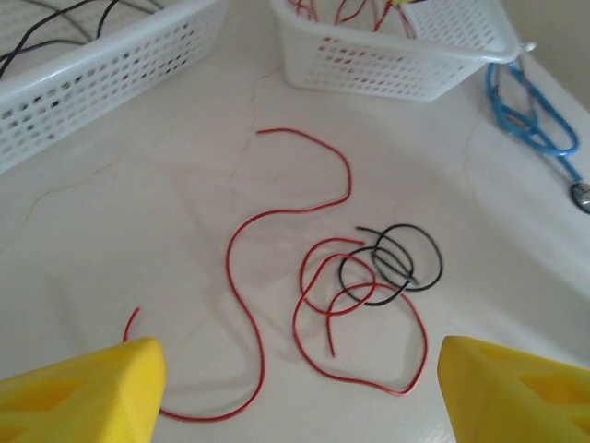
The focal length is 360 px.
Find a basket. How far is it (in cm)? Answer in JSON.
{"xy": [462, 34], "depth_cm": 43.1}
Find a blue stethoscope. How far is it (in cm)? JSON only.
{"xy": [523, 126], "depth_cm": 47.8}
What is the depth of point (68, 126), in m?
0.301
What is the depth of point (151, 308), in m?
0.274
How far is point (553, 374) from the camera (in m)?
0.070
